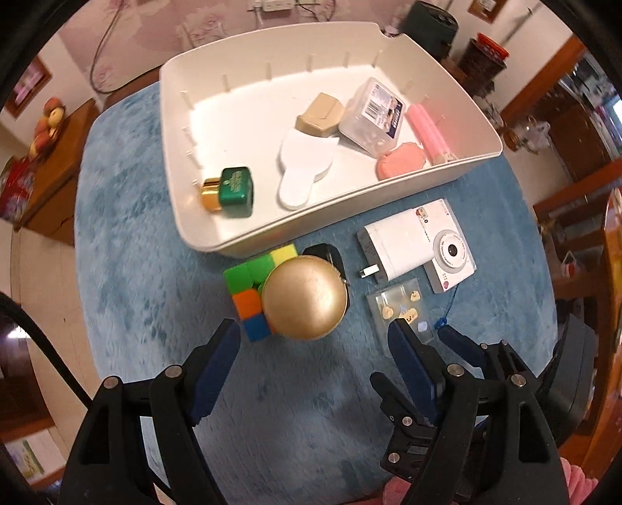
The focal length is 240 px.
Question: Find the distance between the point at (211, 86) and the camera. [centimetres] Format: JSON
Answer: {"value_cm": 22}

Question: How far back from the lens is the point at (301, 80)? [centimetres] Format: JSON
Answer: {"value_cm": 26}

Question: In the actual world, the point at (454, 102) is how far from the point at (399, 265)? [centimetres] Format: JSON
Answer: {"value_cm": 22}

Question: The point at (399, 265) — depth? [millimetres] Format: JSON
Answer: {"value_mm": 197}

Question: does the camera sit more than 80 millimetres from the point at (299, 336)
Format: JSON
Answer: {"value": true}

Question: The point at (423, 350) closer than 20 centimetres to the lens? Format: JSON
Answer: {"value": true}

